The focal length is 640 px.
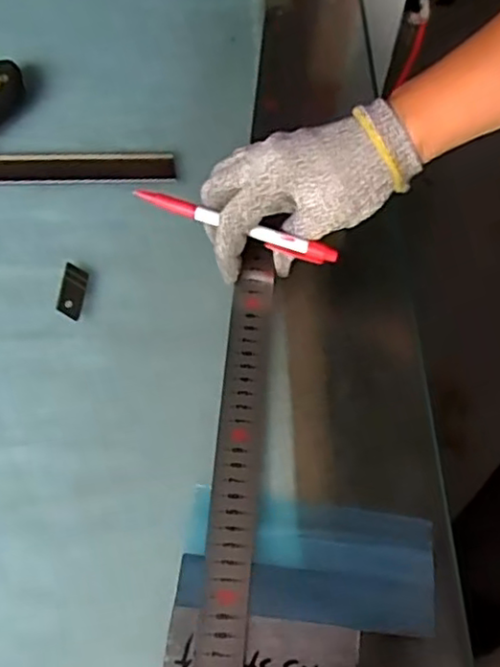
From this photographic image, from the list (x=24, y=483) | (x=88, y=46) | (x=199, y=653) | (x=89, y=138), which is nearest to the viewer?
(x=199, y=653)

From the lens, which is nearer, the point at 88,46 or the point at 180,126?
the point at 180,126

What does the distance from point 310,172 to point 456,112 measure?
92 millimetres

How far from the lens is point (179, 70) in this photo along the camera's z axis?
626 millimetres

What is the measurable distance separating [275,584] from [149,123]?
1.330 feet

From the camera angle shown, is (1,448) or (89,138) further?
(89,138)

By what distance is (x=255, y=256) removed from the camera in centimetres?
47.1

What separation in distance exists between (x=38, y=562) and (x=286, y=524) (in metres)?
0.148

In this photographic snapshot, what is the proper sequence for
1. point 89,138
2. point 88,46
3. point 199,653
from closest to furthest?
point 199,653 → point 89,138 → point 88,46

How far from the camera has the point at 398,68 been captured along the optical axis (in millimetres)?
1190

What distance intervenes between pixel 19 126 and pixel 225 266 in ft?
0.791

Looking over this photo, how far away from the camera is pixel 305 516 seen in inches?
14.69

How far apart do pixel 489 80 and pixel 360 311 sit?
1.119 metres

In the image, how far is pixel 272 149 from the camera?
1.395 feet

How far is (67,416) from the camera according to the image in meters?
0.414

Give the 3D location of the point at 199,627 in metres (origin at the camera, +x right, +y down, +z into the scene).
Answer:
(-0.028, 0.161, 0.330)

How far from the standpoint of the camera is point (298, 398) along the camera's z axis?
1.408ft

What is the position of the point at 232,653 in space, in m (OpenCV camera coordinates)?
(-0.010, 0.172, 0.323)

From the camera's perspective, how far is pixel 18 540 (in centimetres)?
36.8

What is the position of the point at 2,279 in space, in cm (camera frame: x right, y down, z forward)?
(-18.1, -3.6, 48.1)

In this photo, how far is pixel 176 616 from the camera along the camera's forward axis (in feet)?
1.091

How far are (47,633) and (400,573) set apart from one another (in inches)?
7.97
